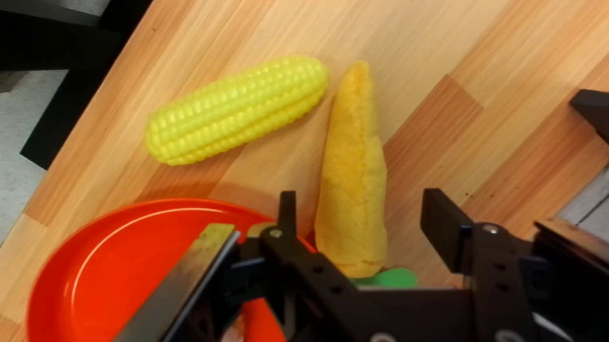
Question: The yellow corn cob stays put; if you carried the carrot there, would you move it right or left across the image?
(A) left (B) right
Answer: (A)

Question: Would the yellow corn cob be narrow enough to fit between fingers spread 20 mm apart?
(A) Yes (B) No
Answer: (B)

